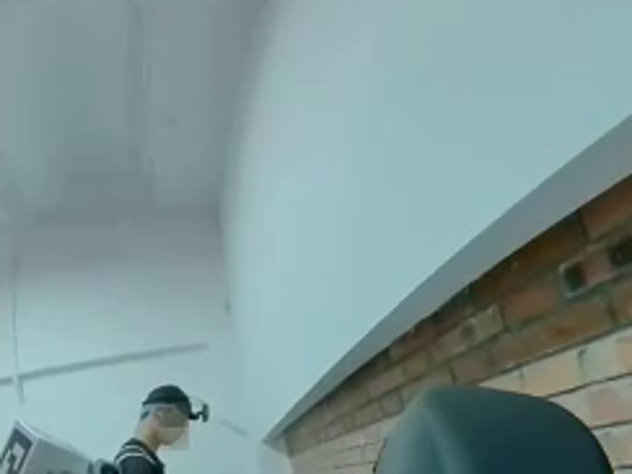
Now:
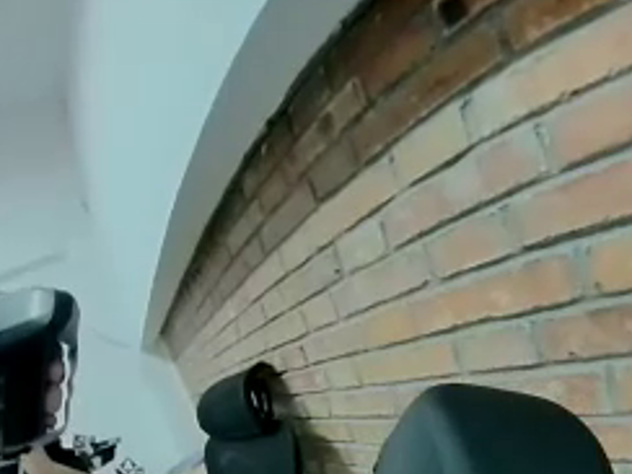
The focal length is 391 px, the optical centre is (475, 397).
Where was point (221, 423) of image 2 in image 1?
out of view
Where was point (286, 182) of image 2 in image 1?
[429, 362]
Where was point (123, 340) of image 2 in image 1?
[246, 429]
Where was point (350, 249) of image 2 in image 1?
hidden
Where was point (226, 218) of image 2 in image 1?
[370, 370]
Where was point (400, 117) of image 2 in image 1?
[530, 347]
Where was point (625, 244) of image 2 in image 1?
out of view
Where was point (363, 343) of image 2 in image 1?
out of view
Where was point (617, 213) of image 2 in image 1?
out of view
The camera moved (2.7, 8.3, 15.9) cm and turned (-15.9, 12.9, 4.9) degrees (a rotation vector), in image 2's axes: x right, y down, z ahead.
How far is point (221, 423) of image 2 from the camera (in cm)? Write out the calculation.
Match in image 1: out of view, so can't triangulate
Estimated depth ≈ 90.9 cm
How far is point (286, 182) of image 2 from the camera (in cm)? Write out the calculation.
Match in image 1: (429, 362)
Lens distortion: too large to triangulate
Estimated depth ≈ 56.5 cm
